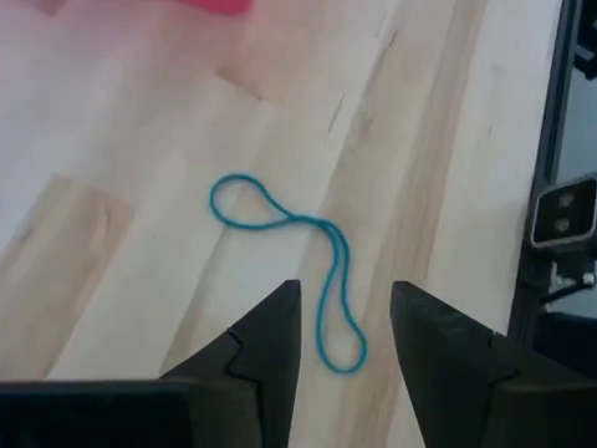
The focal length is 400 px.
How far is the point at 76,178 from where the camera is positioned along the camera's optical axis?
0.203 m

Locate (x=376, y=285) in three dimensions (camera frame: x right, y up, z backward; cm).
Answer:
(4.5, -3.6, -23.2)

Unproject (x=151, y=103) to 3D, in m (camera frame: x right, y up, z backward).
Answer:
(-0.081, 0.066, -0.223)

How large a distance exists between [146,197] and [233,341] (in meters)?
0.159

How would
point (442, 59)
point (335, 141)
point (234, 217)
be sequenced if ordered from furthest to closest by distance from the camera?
point (442, 59), point (335, 141), point (234, 217)

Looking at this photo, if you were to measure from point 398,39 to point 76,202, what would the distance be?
0.230 m

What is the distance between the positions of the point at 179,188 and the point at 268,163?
5.1cm

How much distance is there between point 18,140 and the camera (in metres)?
0.201

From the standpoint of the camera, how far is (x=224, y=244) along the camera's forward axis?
0.215 m

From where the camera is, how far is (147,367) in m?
0.191

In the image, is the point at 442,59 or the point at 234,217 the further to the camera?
the point at 442,59

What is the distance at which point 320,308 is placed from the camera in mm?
219

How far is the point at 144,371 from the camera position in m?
0.190

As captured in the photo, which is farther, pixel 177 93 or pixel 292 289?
pixel 177 93

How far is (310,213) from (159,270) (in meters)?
0.086

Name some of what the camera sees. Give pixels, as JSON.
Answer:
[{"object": "teal band", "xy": [335, 233]}]

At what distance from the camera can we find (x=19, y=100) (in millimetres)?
206

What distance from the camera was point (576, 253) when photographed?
0.229 metres
